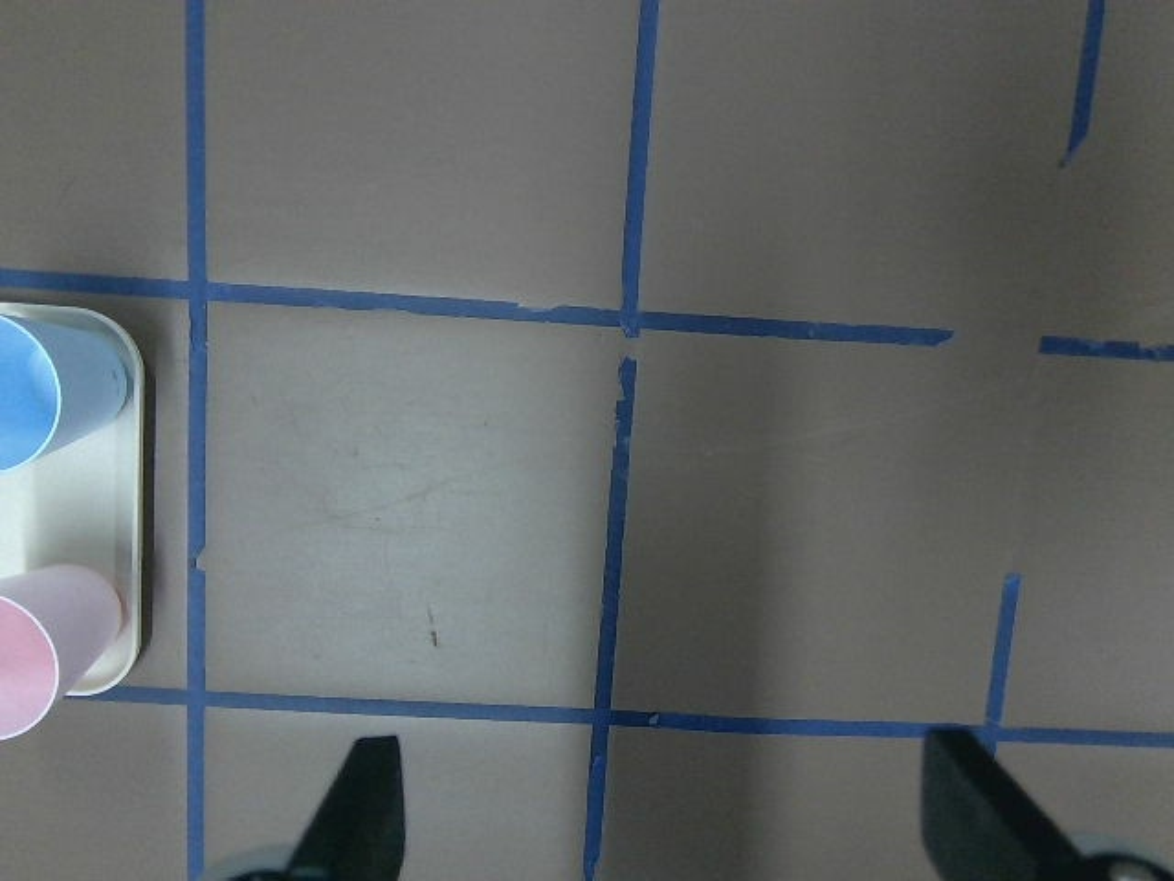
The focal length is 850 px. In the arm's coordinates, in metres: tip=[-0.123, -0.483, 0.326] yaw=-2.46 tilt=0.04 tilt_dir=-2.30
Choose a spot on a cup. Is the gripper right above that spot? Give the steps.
Cup: at (59, 610)
Going straight down, the gripper lands at: (594, 481)
Gap right in the picture: about -0.276 m
Gap up in the picture: about -0.051 m
Picture right, in the arm's axes = (cos(yaw), sin(yaw)) = (cos(-2.46), sin(-2.46)) = (-0.777, -0.630)
Picture up, in the arm's axes = (-sin(yaw), cos(yaw)) = (0.630, -0.777)
Move = gap right * picture right + gap up * picture up = -0.276 * (-0.777, -0.630) + (-0.051) * (0.630, -0.777) = (0.182, 0.214) m
Target = tip + move = (-0.123, -0.483) + (0.182, 0.214) = (0.059, -0.269) m
Distance to move = sqrt(0.182^2 + 0.214^2) = 0.281 m
Lined up (within 0.02 m)? 0.281 >= 0.02, so no
